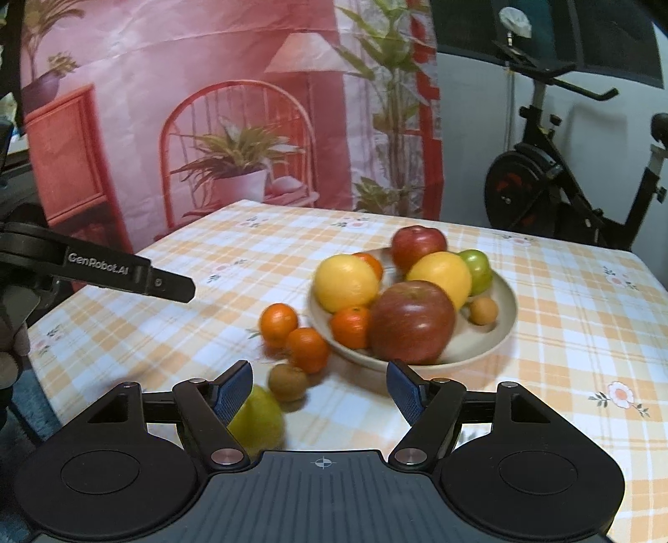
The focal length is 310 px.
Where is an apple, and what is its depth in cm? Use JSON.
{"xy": [411, 319], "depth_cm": 19.2}
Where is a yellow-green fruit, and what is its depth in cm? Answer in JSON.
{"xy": [258, 425], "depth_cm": 16.1}
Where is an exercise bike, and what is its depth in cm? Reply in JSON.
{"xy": [527, 183], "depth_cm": 103.3}
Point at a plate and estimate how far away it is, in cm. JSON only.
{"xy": [471, 342], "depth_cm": 23.7}
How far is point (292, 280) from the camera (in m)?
0.364
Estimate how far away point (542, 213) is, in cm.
101.5
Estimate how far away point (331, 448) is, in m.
0.177
